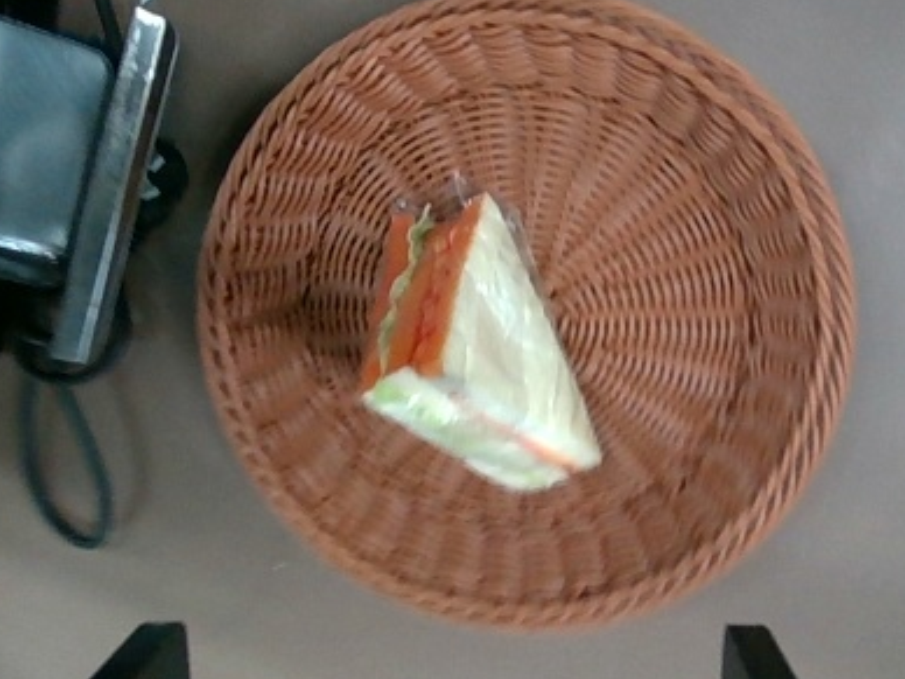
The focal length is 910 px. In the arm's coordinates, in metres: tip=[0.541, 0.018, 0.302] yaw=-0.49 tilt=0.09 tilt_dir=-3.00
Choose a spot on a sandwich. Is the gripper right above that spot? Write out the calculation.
Sandwich: at (465, 365)
Where the gripper would land: (541, 350)
Error right in the picture ≈ -0.024 m
Error up in the picture ≈ 0.007 m
Picture right, in the arm's axes = (cos(yaw), sin(yaw)) = (cos(-0.49), sin(-0.49)) = (0.882, -0.471)
Picture up, in the arm's axes = (-sin(yaw), cos(yaw)) = (0.471, 0.882)
Move = error right × picture right + error up × picture up = -0.024 × (0.882, -0.471) + 0.007 × (0.471, 0.882) = (-0.018, 0.017) m
Goal = tip + move = (0.541, 0.018) + (-0.018, 0.017) = (0.523, 0.035) m
Length of the move = √((-0.018)² + 0.017²) = 0.025 m
Lined up (within 0.02 m)? 0.025 ≥ 0.02, so no
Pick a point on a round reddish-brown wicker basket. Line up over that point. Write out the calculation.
Round reddish-brown wicker basket: at (668, 190)
Where the gripper would land: (541, 350)
Error right in the picture ≈ 0.057 m
Error up in the picture ≈ 0.065 m
Picture right, in the arm's axes = (cos(yaw), sin(yaw)) = (cos(-0.49), sin(-0.49)) = (0.882, -0.471)
Picture up, in the arm's axes = (-sin(yaw), cos(yaw)) = (0.471, 0.882)
Move = error right × picture right + error up × picture up = 0.057 × (0.882, -0.471) + 0.065 × (0.471, 0.882) = (0.081, 0.030) m
Goal = tip + move = (0.541, 0.018) + (0.081, 0.030) = (0.622, 0.048) m
Length of the move = √(0.081² + 0.030²) = 0.086 m
Lined up before the move (within 0.02 m)? 0.086 ≥ 0.02, so no
